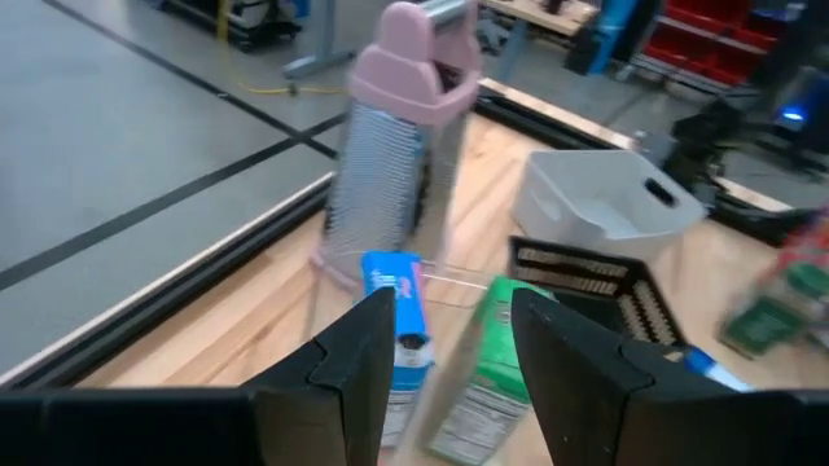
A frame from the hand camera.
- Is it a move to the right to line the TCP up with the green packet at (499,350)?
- Yep
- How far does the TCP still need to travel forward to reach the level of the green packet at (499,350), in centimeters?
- 9.6 centimeters
